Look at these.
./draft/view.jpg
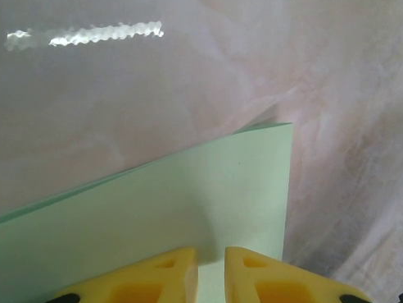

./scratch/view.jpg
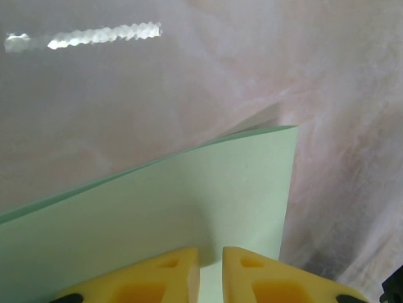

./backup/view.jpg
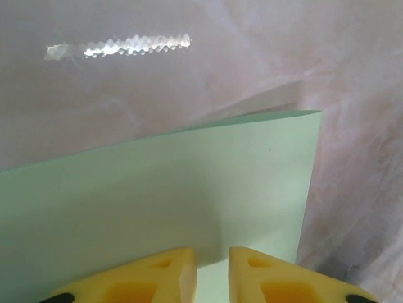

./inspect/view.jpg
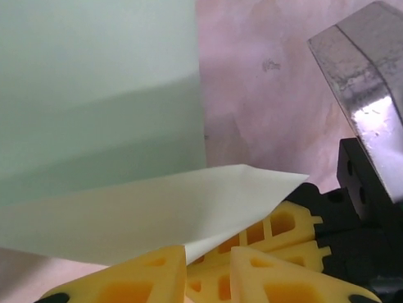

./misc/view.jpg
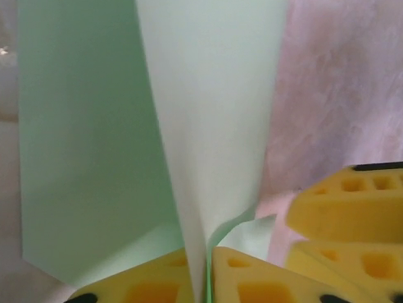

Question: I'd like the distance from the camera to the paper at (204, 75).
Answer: From where the picture was taken, the paper at (204, 75) is about 0.107 m away.

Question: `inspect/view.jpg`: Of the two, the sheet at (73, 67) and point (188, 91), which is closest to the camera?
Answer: The nearer to the camera, of the sheet at (73, 67) and point (188, 91), is the sheet at (73, 67).

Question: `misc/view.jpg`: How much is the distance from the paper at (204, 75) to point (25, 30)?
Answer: The paper at (204, 75) and point (25, 30) are 0.055 m apart.

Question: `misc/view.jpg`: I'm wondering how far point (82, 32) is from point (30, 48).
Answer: Straight-line distance, point (30, 48) to point (82, 32): 0.012 m.

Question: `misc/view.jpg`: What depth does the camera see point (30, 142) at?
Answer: The camera sees point (30, 142) at a depth of 0.074 m.

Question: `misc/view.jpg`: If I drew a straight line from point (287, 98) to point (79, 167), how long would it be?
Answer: The vector from point (287, 98) to point (79, 167) has a length of 0.096 m.

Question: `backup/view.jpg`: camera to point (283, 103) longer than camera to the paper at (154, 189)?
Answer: yes

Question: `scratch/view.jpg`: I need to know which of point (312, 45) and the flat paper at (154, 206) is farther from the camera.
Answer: In terms of distance to the camera, between point (312, 45) and the flat paper at (154, 206) the larger belongs to point (312, 45).

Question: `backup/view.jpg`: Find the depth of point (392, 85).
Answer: The camera is separated from point (392, 85) by 0.130 m.

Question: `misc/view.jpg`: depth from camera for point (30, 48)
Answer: The camera sees point (30, 48) at a depth of 0.069 m.

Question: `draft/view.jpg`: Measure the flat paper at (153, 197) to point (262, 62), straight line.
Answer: Measured in 3D, the distance from the flat paper at (153, 197) to point (262, 62) is 0.046 m.

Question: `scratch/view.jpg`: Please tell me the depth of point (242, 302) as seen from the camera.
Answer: Looking through the camera, point (242, 302) is about 0.062 m away.

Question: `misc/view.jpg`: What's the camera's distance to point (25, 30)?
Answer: From where the picture was taken, point (25, 30) is about 0.067 m away.

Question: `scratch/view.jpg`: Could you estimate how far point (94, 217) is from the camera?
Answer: The estimated depth of point (94, 217) from the camera is 0.067 m.

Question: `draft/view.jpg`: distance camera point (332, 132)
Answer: Measured from the camera, point (332, 132) is 0.124 m away.

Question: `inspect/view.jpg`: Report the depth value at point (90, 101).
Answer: Point (90, 101) sits 0.094 m from the camera.

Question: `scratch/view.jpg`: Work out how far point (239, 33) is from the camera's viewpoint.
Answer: Relative to the camera, point (239, 33) sits at a depth of 0.078 m.

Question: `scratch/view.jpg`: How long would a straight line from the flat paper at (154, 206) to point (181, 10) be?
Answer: Measured in 3D, the distance from the flat paper at (154, 206) to point (181, 10) is 0.044 m.

